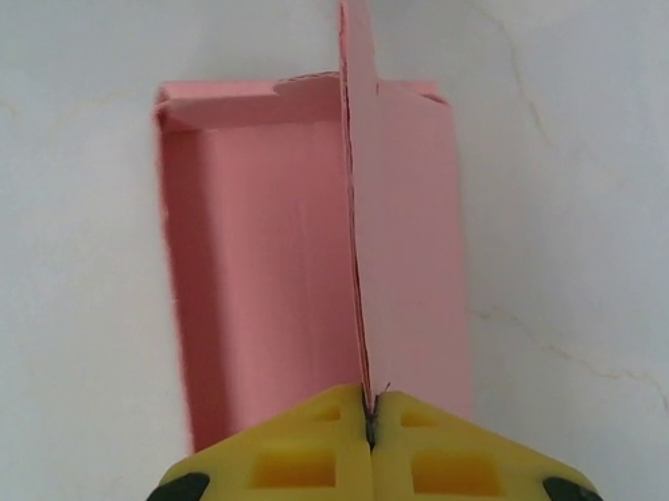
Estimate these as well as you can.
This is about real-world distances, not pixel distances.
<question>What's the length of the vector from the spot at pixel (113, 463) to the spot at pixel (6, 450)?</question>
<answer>It comes to 3.6 centimetres.</answer>
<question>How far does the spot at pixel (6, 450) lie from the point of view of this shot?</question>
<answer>The spot at pixel (6, 450) sits about 19.3 centimetres away.</answer>
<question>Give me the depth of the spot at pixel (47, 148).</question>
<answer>It's roughly 19.8 centimetres from the lens.</answer>
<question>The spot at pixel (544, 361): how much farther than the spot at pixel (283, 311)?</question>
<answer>About 6.5 centimetres further away.</answer>
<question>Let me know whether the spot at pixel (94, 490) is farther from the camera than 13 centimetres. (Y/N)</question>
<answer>Y</answer>
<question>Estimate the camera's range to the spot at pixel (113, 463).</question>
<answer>20.6 centimetres from the camera.</answer>
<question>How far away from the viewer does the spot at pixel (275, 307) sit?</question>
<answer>Close to 22.6 centimetres.</answer>
